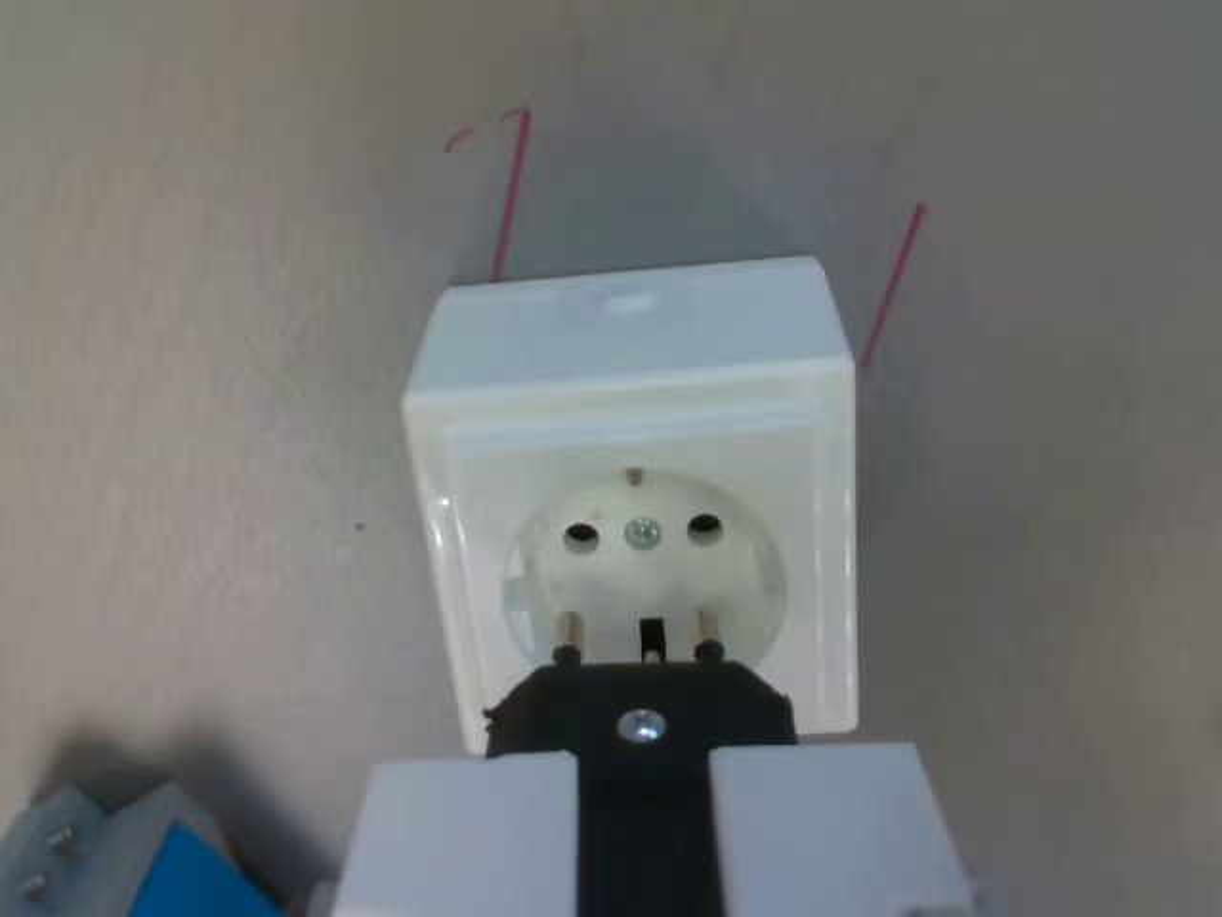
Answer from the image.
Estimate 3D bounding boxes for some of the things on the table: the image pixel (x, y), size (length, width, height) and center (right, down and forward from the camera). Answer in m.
- white power socket: [617, 451], [0.059, 0.059, 0.052], [0.005, 0.004, 0.182] m

